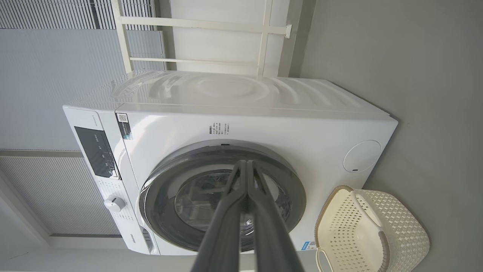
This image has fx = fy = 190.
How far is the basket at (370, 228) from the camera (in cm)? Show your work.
Real span ≈ 29.1 cm
Edges: (315, 228), (423, 228)
Apparent span = 423 − 315 = 108 px
Depth = focal length × real span ÷ apparent span = 190 × 29.1 ÷ 108 = 51.2 cm
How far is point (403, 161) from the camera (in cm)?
45.2
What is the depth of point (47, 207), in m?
1.532
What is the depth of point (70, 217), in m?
1.612
